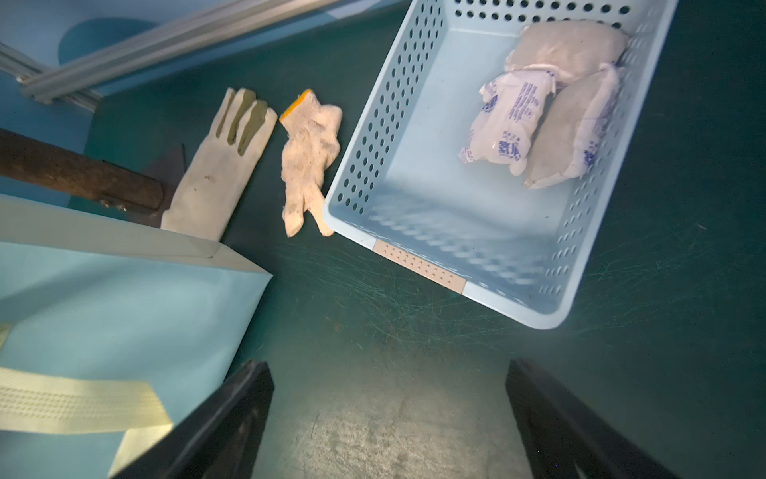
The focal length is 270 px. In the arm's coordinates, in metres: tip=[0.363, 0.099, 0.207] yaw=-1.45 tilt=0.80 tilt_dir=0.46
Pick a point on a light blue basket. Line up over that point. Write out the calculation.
Light blue basket: at (375, 136)
Going straight down, the gripper lands at: (447, 332)
Offset right in the image ≈ -0.061 m
Offset up in the image ≈ 0.191 m
Image right, in the arm's axes = (cos(yaw), sin(yaw)) = (cos(-1.45), sin(-1.45)) = (0.121, -0.993)
Image up, in the arm's axes = (-sin(yaw), cos(yaw)) = (0.993, 0.121)
Move = offset right · image right + offset up · image up = -0.061 · (0.121, -0.993) + 0.191 · (0.993, 0.121) = (0.182, 0.084) m
Goal = tip + move = (0.363, 0.099) + (0.182, 0.084) = (0.545, 0.183) m
Length of the move = √(0.182² + 0.084²) = 0.200 m
Lined up before the move (within 0.02 m)? 0.200 ≥ 0.02, so no
